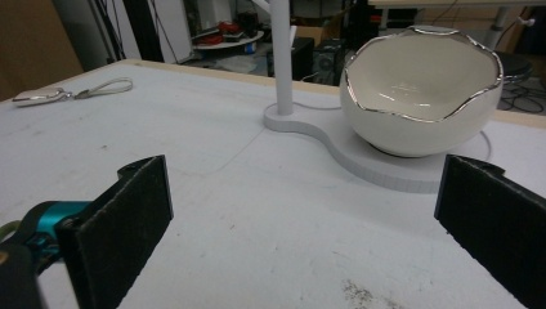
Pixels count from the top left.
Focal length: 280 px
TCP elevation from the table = 11.0 cm
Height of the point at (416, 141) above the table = 4.7 cm
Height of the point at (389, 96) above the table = 4.6 cm
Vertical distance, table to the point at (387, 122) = 6.3 cm
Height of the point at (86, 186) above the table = 0.0 cm
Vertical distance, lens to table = 18.3 cm
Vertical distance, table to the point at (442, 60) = 8.6 cm
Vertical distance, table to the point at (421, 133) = 5.7 cm
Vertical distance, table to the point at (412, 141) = 4.6 cm
